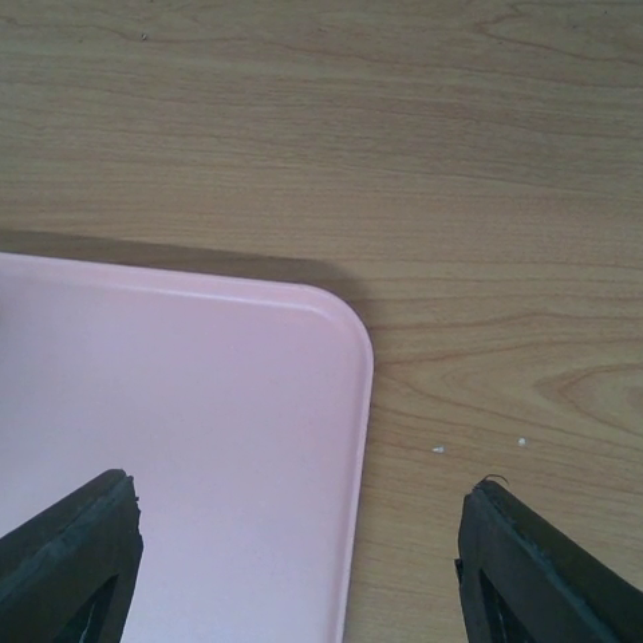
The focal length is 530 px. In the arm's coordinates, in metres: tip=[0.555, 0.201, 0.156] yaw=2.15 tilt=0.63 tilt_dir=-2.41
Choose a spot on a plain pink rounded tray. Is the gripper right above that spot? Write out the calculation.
Plain pink rounded tray: at (221, 389)
Going straight down, the gripper lands at: (338, 451)
Error right in the picture ≈ -0.053 m
Error up in the picture ≈ 0.026 m
Picture right, in the arm's axes = (cos(yaw), sin(yaw)) = (cos(2.15), sin(2.15)) = (-0.547, 0.837)
Picture up, in the arm's axes = (-sin(yaw), cos(yaw)) = (-0.837, -0.547)
Move = error right × picture right + error up × picture up = -0.053 × (-0.547, 0.837) + 0.026 × (-0.837, -0.547) = (0.007, -0.059) m
Goal = tip + move = (0.555, 0.201) + (0.007, -0.059) = (0.562, 0.142) m
Length of the move = √(0.007² + (-0.059)²) = 0.059 m
Lined up (within 0.02 m)? 0.059 ≥ 0.02, so no
